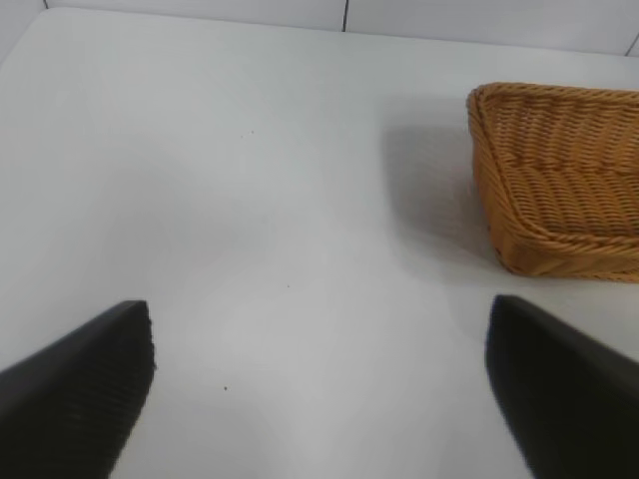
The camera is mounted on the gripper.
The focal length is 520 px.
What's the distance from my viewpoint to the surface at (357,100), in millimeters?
599 millimeters
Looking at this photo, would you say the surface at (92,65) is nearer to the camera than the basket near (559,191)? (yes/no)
no
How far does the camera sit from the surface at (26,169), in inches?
19.1 inches
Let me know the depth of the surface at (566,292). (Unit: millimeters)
449 millimeters
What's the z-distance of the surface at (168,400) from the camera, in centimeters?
36.1 centimeters
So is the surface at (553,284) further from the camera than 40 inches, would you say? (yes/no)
no
